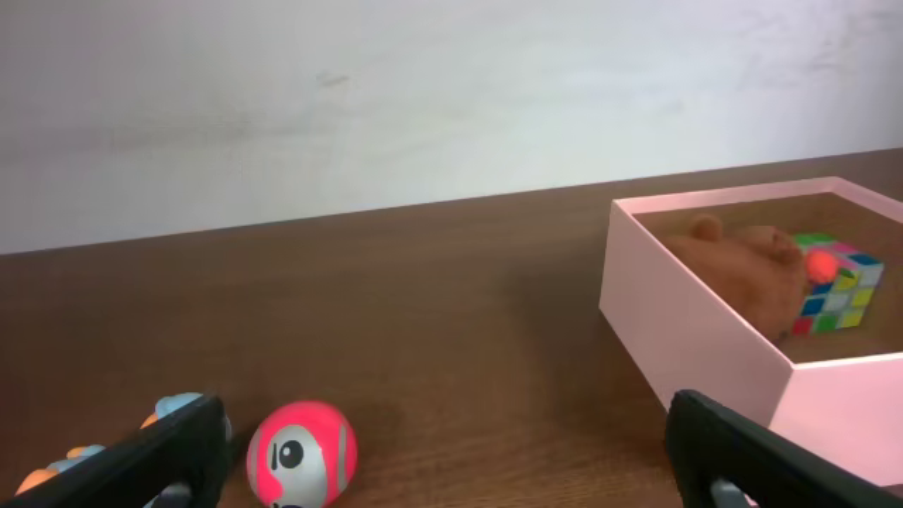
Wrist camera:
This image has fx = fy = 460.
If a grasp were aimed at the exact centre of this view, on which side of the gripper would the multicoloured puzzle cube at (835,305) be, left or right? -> right
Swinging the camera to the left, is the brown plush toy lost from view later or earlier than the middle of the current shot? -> earlier
